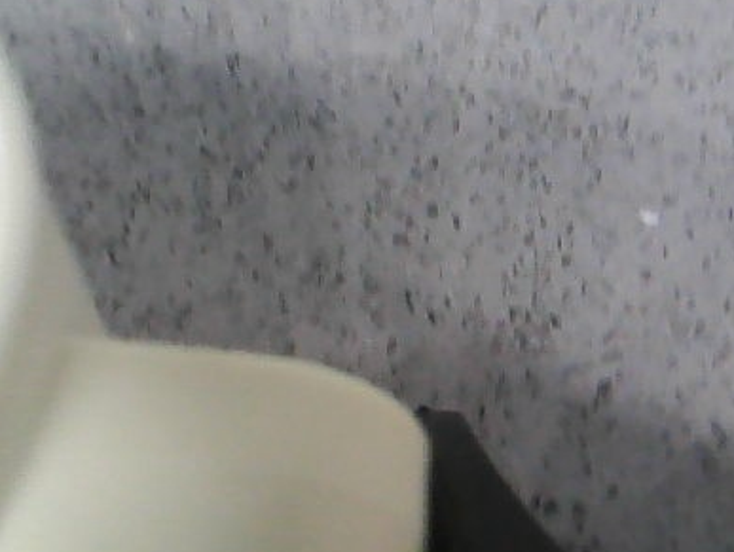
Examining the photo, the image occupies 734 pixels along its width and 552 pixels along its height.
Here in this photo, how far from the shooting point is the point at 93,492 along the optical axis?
76mm

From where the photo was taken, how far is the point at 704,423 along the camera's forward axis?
0.544 ft

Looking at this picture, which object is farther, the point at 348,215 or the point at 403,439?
the point at 348,215

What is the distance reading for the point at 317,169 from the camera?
0.625ft

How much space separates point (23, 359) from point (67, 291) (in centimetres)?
1.5

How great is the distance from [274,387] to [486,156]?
4.71 inches

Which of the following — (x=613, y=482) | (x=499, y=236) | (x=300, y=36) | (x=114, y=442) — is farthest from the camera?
(x=300, y=36)

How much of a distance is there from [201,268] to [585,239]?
7.5cm

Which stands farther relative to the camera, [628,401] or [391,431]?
[628,401]

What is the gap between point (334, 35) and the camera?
206 mm

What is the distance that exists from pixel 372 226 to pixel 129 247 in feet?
0.157

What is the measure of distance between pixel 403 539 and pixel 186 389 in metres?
0.022

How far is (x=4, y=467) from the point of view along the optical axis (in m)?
0.075

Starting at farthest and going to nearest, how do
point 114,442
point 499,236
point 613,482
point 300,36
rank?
1. point 300,36
2. point 499,236
3. point 613,482
4. point 114,442

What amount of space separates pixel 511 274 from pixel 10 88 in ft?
0.360

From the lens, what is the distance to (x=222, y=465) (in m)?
0.077

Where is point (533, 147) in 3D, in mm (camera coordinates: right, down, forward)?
(35, -27, 192)

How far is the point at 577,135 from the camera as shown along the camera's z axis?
0.633 feet

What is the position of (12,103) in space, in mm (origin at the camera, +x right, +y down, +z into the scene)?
(-34, -16, 89)

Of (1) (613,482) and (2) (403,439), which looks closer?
(2) (403,439)

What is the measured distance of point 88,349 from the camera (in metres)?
0.082

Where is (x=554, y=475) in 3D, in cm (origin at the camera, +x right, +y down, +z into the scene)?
(3.3, 3.5, 16.3)

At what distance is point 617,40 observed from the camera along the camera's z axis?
8.03 inches
